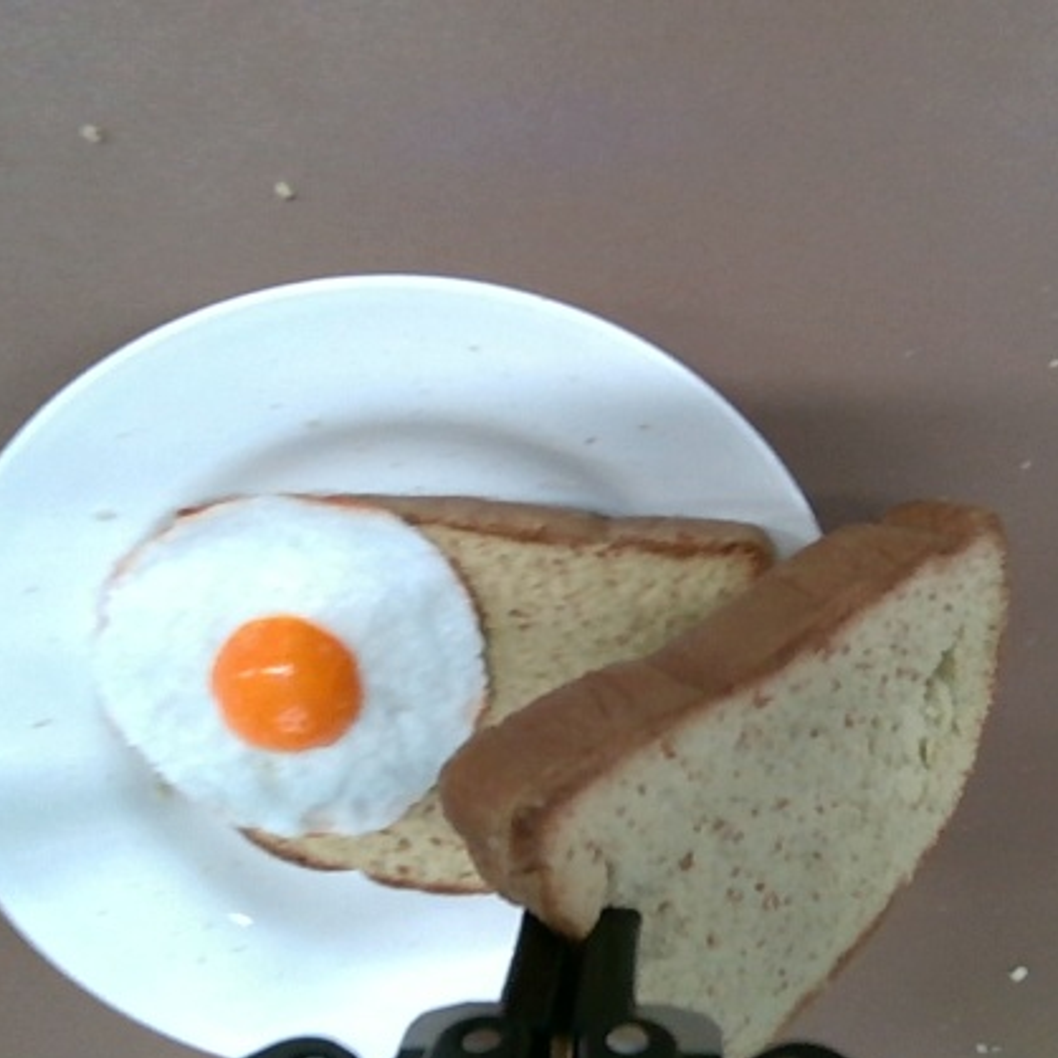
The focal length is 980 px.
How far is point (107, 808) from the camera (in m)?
0.25
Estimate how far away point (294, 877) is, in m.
0.29
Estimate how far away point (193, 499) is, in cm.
23.2
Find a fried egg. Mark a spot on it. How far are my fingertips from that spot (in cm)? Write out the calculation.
Where the fingertips would meet: at (584, 968), depth: about 16.4 cm
Fried egg: at (292, 646), depth: about 22.8 cm
Ahead = object depth - fingertip depth = 22.8 - 16.4 = 6.4 cm
Right of the fingertips: about -7.2 cm
Down from the fingertips: about -5.2 cm
Distance = sqrt(ahead^2 + right^2 + down^2) = sqrt(6.4^2 + (-7.2)^2 + (-5.2)^2) = 10.9 cm
